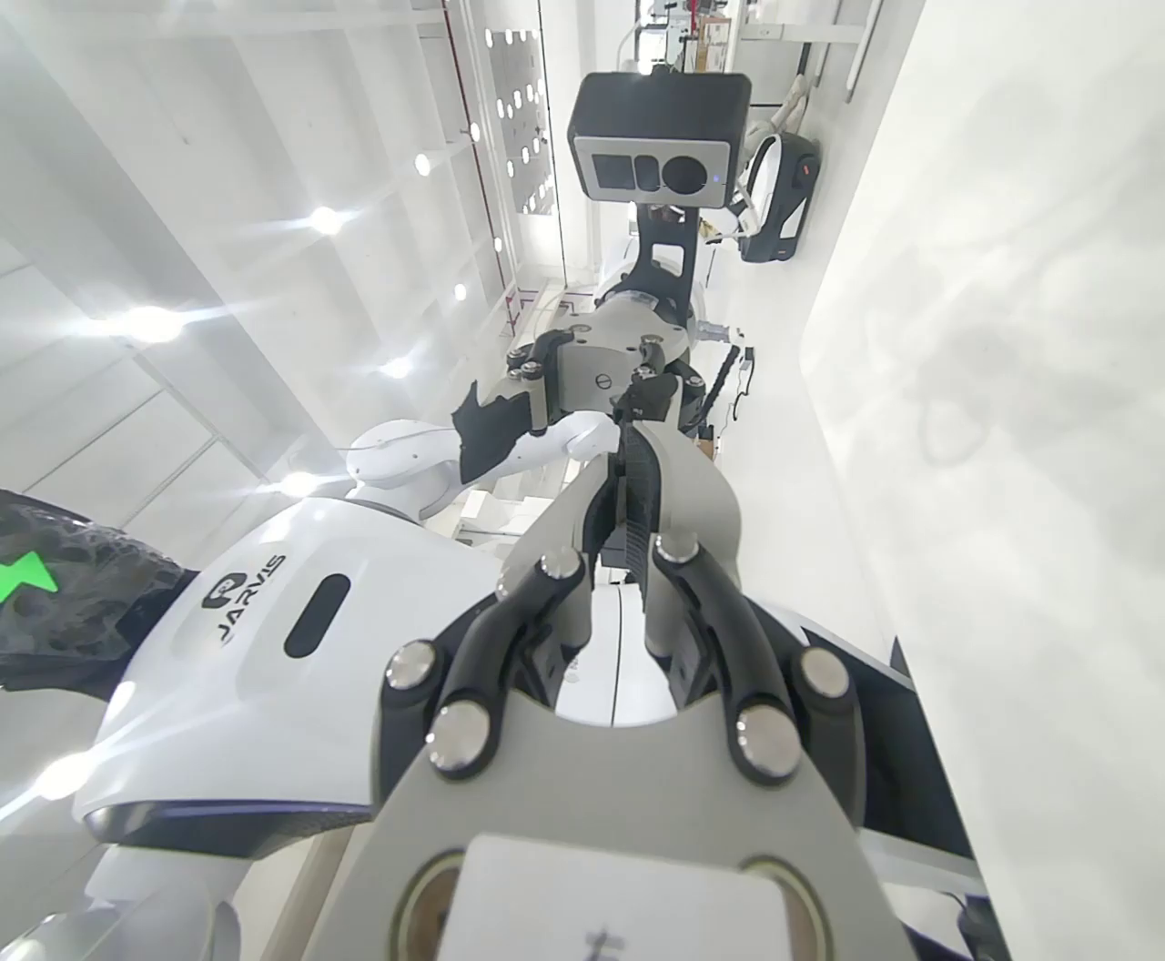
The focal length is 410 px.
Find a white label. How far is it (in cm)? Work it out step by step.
Position in the image: (528, 899)
Endpoints: (454, 898), (782, 898)
Span in the image = 782 - 454 = 328 px
Real span: about 3.8 cm
Depth = focal length * real span / span in the image = 410 * 3.8 / 328 = 4.8 cm
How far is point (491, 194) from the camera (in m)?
5.988
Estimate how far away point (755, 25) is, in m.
2.133
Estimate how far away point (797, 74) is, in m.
2.740
